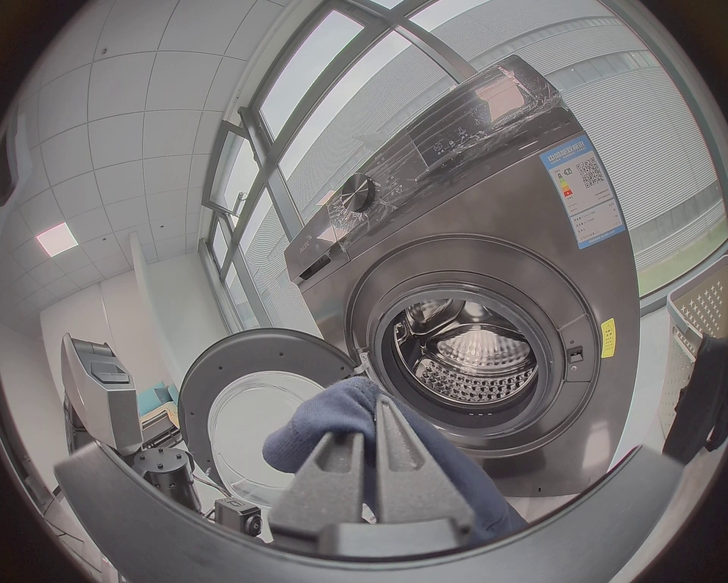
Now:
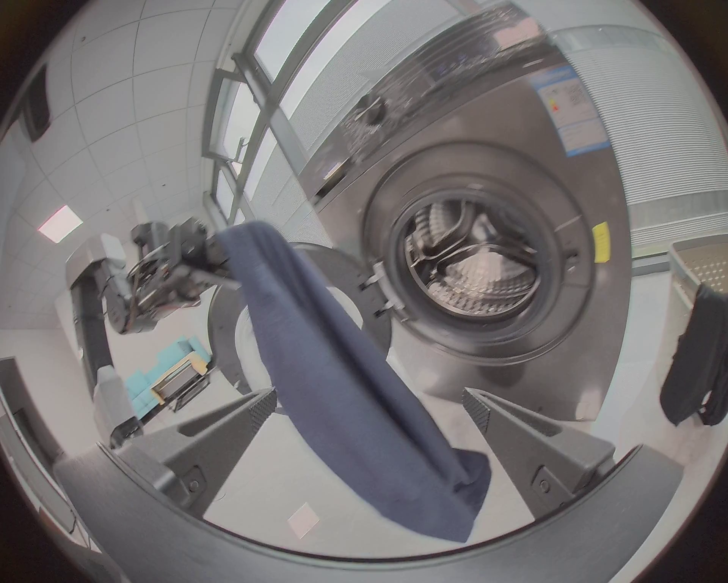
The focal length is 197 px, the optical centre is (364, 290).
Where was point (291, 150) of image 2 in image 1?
[285, 211]
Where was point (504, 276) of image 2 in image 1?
[499, 348]
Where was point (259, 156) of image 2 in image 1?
[256, 212]
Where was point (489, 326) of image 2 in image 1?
[487, 417]
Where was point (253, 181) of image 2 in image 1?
[248, 236]
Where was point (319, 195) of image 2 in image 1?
[303, 276]
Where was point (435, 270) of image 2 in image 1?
[425, 346]
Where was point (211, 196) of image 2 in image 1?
[207, 244]
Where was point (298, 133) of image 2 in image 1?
[294, 194]
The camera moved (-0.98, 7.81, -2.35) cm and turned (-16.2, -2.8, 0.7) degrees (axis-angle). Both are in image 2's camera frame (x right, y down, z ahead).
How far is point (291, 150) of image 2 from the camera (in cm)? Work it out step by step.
Match in image 1: (285, 211)
Lens distortion: too large to triangulate
Depth: about 127.8 cm
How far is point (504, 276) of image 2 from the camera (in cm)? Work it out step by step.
Match in image 1: (499, 348)
Lens distortion: too large to triangulate
Depth: about 54.0 cm
